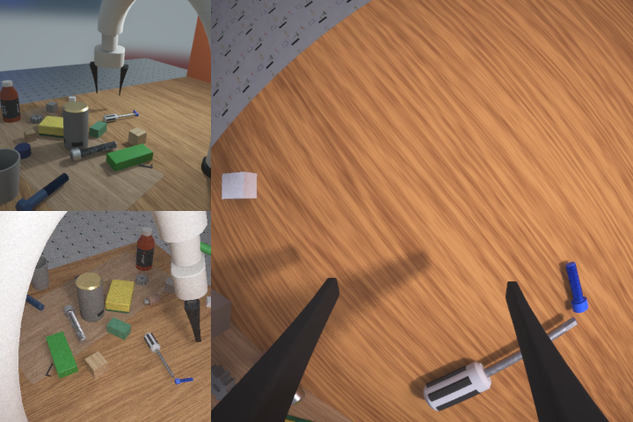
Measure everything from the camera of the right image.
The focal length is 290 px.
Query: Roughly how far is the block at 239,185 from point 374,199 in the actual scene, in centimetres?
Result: Roughly 10.8 centimetres.
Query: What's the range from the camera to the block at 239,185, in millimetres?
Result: Roughly 188 millimetres.
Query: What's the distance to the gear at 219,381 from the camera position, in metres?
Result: Roughly 0.199 metres.
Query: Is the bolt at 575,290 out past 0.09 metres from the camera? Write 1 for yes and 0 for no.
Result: 1
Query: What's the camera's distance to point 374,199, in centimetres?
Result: Roughly 19.7 centimetres.
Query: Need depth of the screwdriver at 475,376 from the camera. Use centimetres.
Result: Roughly 17.3 centimetres.
